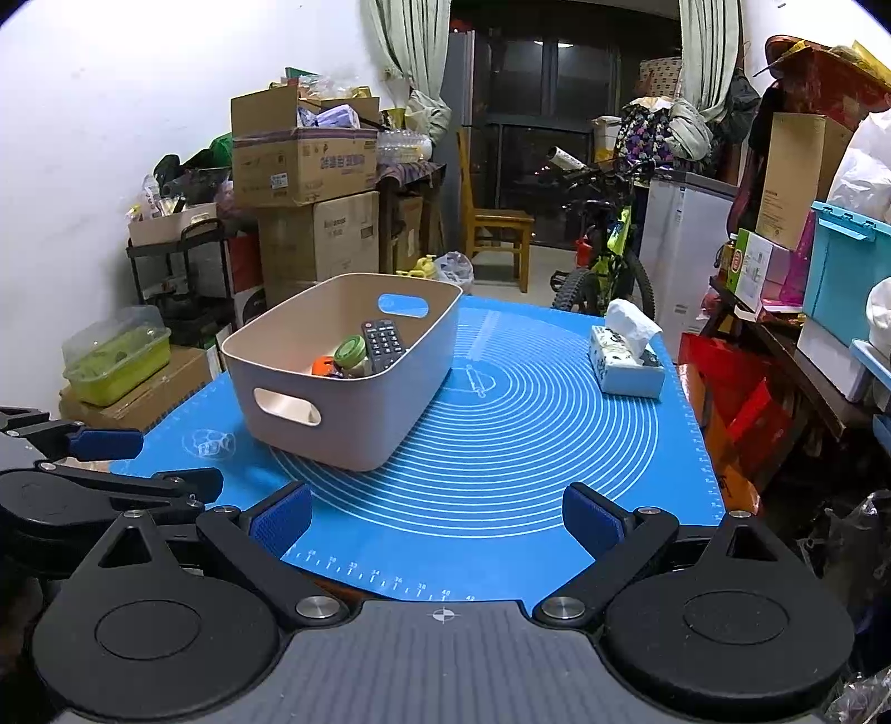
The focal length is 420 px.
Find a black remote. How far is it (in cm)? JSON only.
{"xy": [383, 343], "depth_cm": 55.7}
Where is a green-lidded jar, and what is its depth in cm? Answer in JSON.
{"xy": [352, 351], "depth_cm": 54.7}
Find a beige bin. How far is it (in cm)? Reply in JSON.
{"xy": [385, 424], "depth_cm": 38.9}
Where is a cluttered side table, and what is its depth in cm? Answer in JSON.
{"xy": [791, 357], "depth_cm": 70.5}
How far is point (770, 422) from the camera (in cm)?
78.5
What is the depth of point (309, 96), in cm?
146.6
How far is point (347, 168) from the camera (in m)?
1.21
